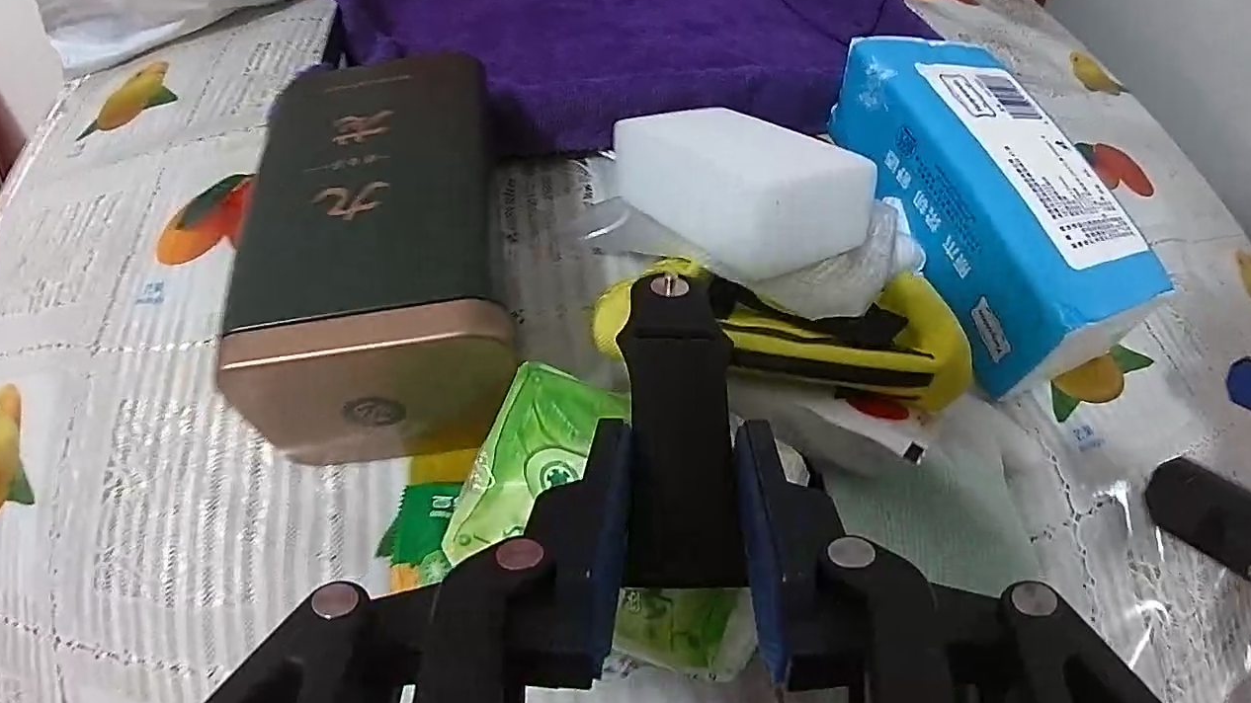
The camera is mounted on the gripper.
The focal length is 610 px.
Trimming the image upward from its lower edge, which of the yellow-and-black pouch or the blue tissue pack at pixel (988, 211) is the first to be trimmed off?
the yellow-and-black pouch

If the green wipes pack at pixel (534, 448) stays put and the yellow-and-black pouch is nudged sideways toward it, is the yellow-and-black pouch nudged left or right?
left

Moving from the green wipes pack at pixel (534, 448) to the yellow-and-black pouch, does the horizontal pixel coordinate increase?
yes

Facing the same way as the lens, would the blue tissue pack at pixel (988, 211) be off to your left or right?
right

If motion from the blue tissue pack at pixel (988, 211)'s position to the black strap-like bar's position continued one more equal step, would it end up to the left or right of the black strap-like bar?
left

